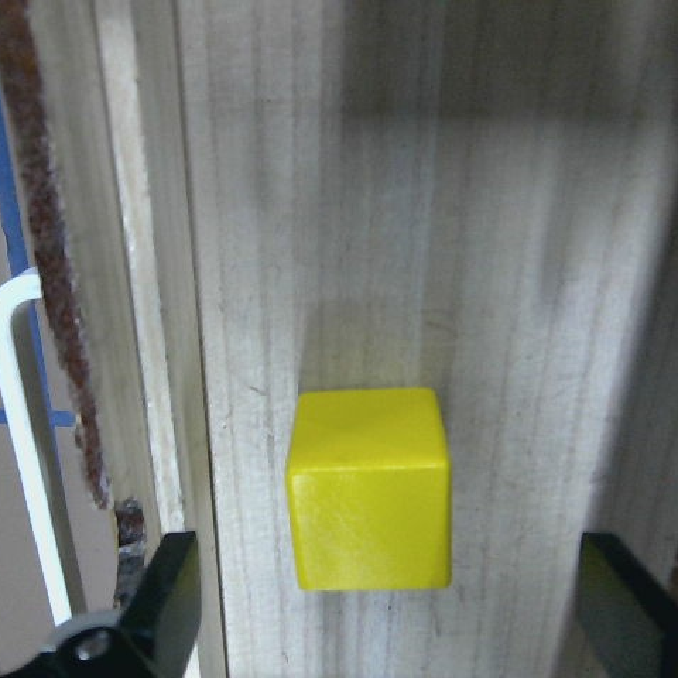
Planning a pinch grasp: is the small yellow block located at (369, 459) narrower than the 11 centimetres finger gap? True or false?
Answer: true
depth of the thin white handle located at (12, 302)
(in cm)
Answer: Approximately 18.9 centimetres.
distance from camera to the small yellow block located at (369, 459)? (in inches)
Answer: Roughly 7.5 inches.
